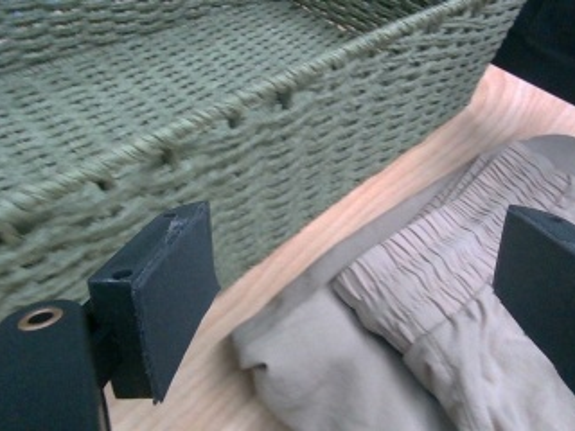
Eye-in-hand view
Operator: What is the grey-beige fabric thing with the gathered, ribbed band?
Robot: It looks like a piece of clothing with an elastic band.
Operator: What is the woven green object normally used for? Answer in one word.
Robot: Storage
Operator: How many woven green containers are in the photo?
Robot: Just one
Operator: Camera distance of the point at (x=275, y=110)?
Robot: 5.9 in
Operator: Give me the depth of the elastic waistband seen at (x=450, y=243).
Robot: 7.8 in
